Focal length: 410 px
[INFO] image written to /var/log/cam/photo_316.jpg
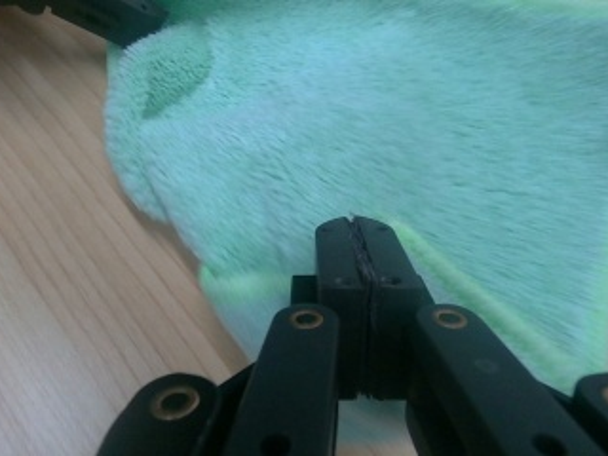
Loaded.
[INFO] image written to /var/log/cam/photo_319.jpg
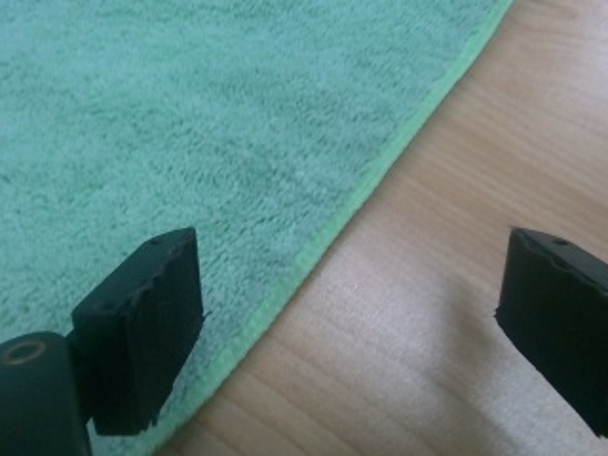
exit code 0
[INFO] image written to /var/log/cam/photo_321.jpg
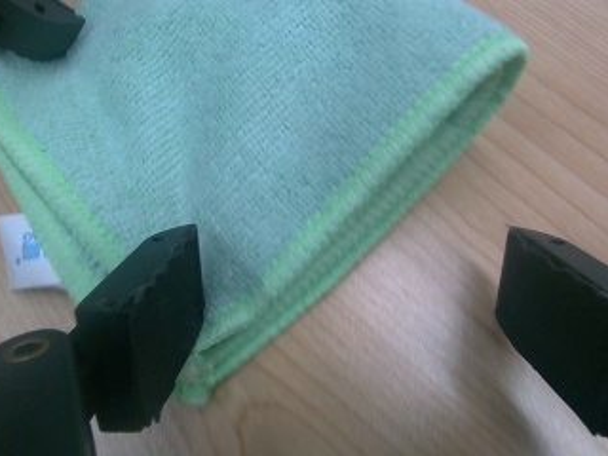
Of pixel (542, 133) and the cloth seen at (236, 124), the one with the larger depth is pixel (542, 133).
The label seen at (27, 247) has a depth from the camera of 10.4 cm.
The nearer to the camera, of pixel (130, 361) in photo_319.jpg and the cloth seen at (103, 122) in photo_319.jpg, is pixel (130, 361) in photo_319.jpg.
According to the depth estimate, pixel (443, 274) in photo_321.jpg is 11.0 cm from the camera.
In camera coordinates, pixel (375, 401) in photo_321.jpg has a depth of 9.9 cm.
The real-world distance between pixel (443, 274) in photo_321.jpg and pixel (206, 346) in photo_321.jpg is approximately 6.3 cm.
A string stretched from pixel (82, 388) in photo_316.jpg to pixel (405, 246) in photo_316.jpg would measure 12.1 cm.
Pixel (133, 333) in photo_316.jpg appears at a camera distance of 14.4 cm.
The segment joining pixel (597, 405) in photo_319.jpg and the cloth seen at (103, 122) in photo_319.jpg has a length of 15.3 cm.
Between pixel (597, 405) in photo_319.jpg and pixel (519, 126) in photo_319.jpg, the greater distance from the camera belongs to pixel (519, 126) in photo_319.jpg.
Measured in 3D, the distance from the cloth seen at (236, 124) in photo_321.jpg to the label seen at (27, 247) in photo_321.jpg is 6.1 cm.
